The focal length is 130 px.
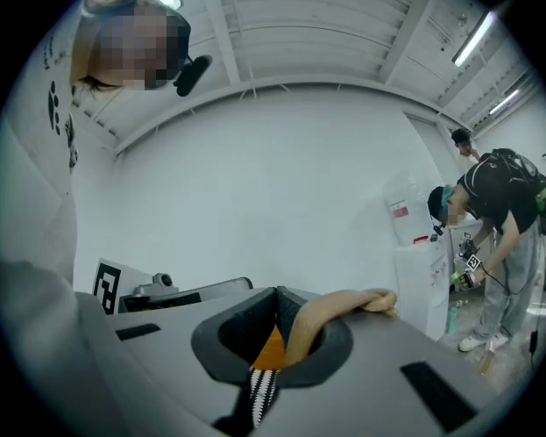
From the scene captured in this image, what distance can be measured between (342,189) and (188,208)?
1.302 metres

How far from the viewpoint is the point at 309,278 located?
2.856ft

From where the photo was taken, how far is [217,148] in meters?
1.166

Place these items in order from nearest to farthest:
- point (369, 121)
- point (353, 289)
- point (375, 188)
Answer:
point (353, 289) → point (375, 188) → point (369, 121)

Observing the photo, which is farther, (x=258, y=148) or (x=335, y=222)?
(x=258, y=148)

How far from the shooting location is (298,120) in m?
1.171

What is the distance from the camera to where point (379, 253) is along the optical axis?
2.787ft

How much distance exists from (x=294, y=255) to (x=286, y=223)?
24.2 cm

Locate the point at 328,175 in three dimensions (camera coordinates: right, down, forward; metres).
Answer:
(0.449, -0.349, 1.018)

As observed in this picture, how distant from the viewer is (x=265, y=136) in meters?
1.150

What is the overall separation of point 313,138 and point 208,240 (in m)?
1.286

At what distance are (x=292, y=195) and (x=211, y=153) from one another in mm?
886

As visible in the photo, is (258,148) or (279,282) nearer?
(279,282)

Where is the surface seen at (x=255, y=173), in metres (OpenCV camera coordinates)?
(-0.145, -0.376, 1.073)

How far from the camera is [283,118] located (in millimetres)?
1188

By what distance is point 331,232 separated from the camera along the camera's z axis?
3.030ft

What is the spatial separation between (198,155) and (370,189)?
162.1 cm

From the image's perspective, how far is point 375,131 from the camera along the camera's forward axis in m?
1.105

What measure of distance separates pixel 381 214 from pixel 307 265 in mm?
743

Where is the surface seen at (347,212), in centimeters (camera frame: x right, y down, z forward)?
(57.0, -4.6, 94.1)

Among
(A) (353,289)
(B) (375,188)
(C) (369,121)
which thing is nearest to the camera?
(A) (353,289)

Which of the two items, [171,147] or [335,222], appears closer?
[335,222]

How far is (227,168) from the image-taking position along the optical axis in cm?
110.6
